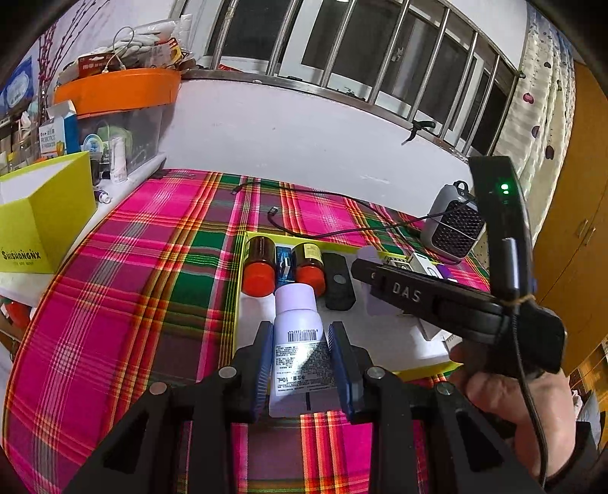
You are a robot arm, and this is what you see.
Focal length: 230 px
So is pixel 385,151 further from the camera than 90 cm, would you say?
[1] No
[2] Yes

1

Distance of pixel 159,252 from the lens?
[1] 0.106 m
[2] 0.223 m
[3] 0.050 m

2

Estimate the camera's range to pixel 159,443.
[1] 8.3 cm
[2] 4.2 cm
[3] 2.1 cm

2

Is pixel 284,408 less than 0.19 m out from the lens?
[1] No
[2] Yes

2

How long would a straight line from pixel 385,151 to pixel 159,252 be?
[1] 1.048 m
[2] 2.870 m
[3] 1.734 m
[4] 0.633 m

4

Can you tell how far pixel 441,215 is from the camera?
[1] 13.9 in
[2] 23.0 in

1

